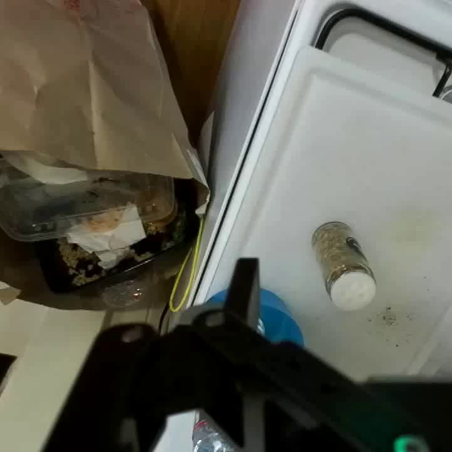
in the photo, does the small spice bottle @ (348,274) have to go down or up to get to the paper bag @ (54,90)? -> up
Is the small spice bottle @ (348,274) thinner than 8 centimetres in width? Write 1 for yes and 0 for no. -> 1
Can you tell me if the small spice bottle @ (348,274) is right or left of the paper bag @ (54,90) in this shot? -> right
